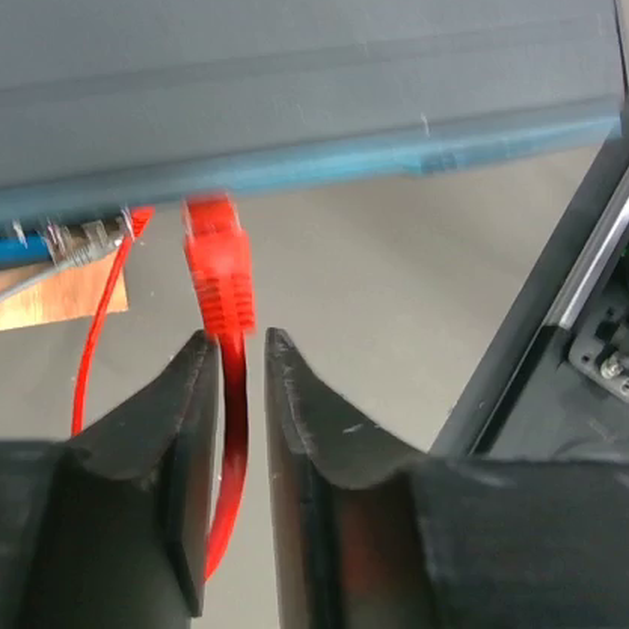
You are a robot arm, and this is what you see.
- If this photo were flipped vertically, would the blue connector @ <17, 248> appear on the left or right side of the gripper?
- Left.
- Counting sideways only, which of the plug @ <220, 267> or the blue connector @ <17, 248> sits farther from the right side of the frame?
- The blue connector.
